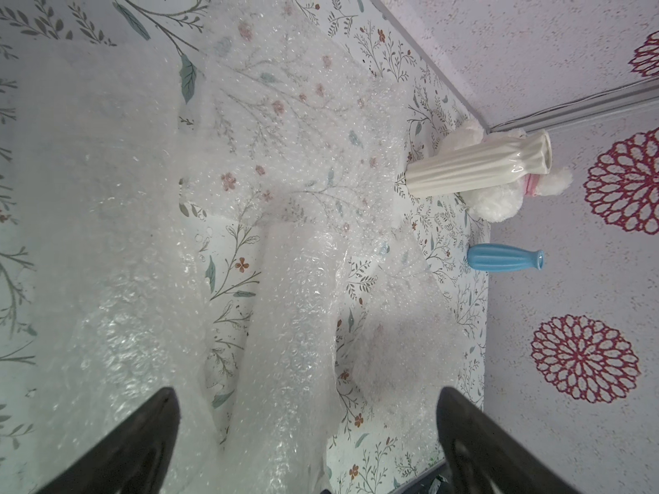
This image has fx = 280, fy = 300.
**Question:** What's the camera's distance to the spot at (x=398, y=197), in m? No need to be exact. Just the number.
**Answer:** 0.45

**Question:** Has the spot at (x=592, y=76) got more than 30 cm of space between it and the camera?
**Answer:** yes

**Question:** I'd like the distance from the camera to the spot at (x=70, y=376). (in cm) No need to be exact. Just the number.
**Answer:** 12

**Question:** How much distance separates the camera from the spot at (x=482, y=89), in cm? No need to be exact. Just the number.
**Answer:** 67

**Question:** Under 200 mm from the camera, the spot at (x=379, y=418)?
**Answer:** no

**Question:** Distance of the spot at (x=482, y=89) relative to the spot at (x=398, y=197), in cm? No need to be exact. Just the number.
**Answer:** 43

